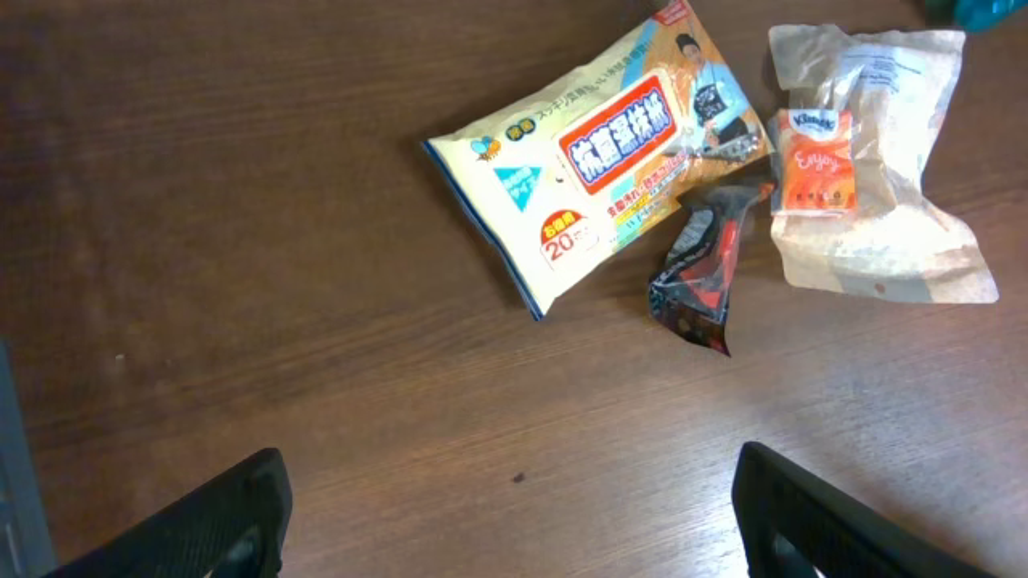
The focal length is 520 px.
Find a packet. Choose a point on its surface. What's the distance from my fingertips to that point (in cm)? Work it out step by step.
Where the fingertips would meet: at (509, 474), depth ≈ 9.5 cm
Packet: at (569, 169), depth ≈ 33.6 cm
Ahead = object depth − fingertip depth = 33.6 − 9.5 = 24.1 cm
Right of the fingertips ≈ 3.6 cm
Down from the fingertips ≈ -11.1 cm
Total distance = √(ahead² + right² + down²) = √(24.1² + 3.6² + (-11.1)²) = 26.8 cm
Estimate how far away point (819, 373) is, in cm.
39.4
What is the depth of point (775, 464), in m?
0.082
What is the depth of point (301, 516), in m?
0.326
